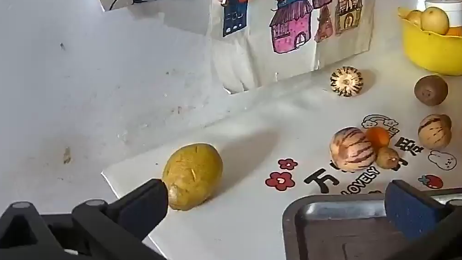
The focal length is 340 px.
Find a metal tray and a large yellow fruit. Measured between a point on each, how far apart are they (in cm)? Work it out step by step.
Metal tray: pixel (340, 234), depth ≈ 29.5 cm
Large yellow fruit: pixel (193, 172), depth ≈ 30.2 cm
Difference across the image ≈ 14.8 cm
Depth difference = 30.2 - 29.5 = 0.7 cm
Total distance = √(difference across the image² + depth difference²) = √(14.8² + 0.7²) = 14.8 cm
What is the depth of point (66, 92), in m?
0.30
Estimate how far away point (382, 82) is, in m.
0.60
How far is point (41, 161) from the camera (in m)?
0.30
